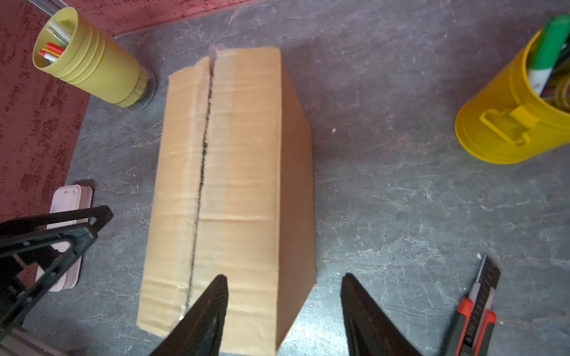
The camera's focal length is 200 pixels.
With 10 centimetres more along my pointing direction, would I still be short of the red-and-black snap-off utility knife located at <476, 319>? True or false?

False.

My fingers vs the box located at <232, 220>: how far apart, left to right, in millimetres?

Left by 37 millimetres.

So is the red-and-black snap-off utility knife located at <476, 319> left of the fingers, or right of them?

Right.

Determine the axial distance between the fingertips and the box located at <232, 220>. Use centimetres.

Around 6.6 centimetres.

